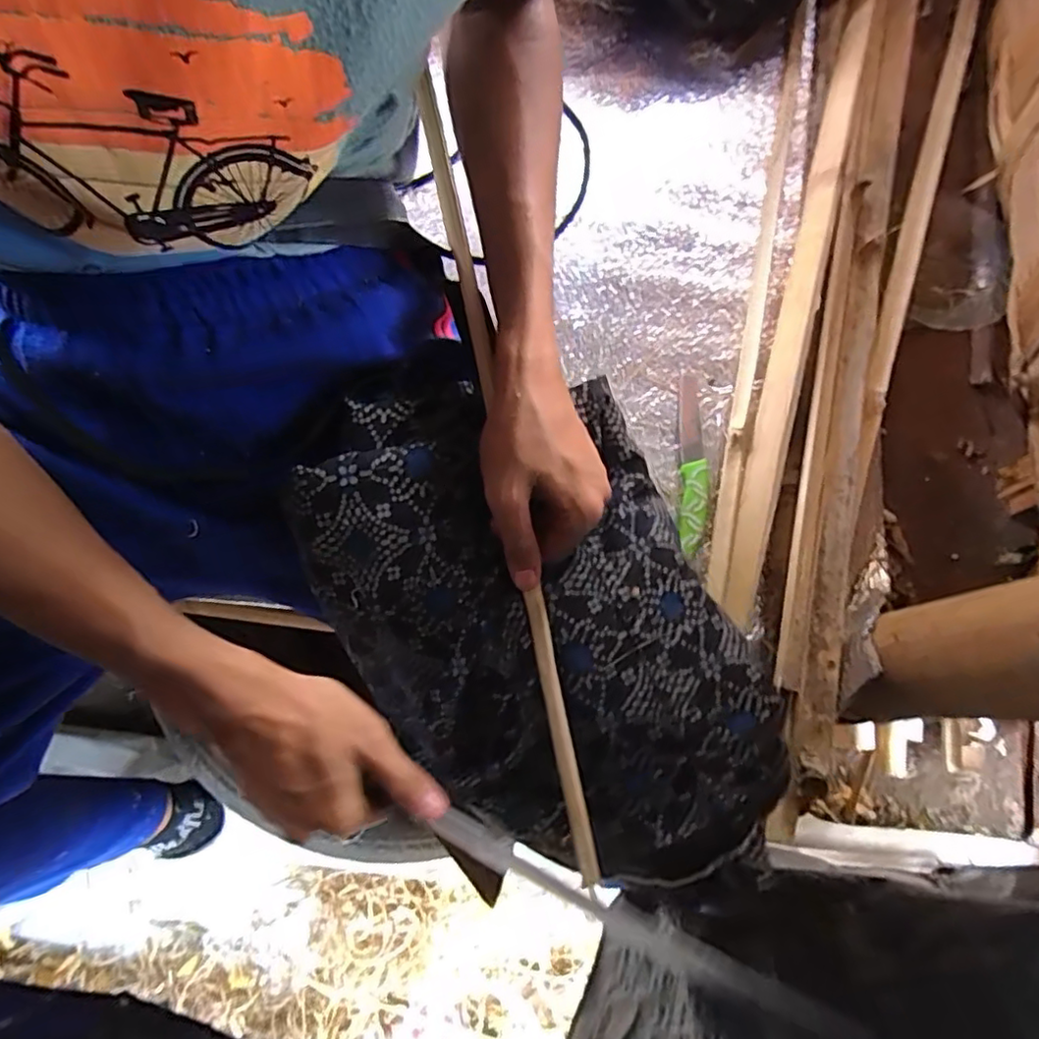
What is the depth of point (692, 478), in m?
0.537
